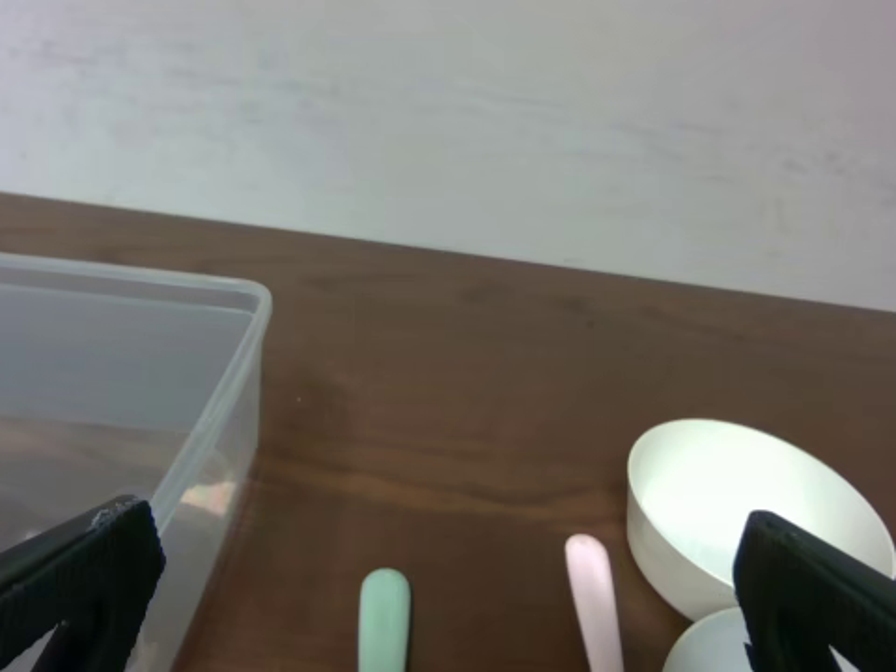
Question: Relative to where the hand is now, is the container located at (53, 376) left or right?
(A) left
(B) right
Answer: A

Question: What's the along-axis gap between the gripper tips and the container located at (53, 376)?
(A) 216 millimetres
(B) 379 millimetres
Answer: A

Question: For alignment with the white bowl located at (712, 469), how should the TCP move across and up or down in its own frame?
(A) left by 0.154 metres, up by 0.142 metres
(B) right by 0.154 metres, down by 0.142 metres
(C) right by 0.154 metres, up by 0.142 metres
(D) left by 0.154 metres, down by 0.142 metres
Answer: B

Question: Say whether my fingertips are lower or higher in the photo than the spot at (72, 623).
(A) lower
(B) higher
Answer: B

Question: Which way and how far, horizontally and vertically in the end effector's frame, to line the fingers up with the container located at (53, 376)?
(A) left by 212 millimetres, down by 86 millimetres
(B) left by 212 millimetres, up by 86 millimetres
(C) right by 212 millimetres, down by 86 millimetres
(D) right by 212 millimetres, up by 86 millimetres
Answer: A

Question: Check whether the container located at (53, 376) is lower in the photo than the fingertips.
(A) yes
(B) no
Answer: B

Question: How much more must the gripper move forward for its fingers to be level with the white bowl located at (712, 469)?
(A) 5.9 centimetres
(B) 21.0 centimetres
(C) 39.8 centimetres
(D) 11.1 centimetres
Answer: B

